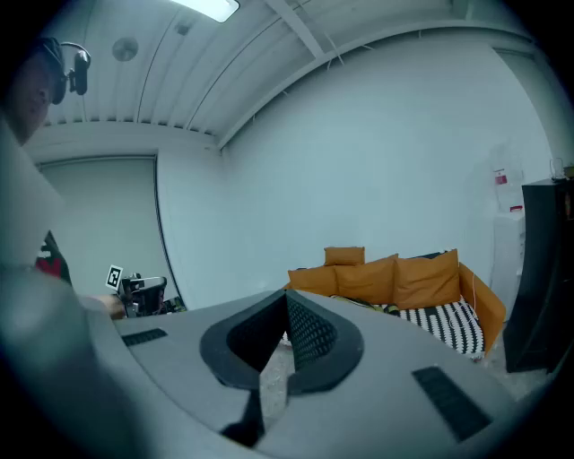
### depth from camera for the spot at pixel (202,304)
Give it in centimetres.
It's roughly 138.4 centimetres from the lens.

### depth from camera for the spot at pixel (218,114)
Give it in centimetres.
It's roughly 142.6 centimetres from the lens.

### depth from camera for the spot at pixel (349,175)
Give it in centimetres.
It's roughly 103.2 centimetres from the lens.

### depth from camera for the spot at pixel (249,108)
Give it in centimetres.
It's roughly 137.8 centimetres from the lens.

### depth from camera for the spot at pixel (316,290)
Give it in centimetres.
It's roughly 109.5 centimetres from the lens.

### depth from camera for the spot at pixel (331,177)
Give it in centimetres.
It's roughly 112.6 centimetres from the lens.

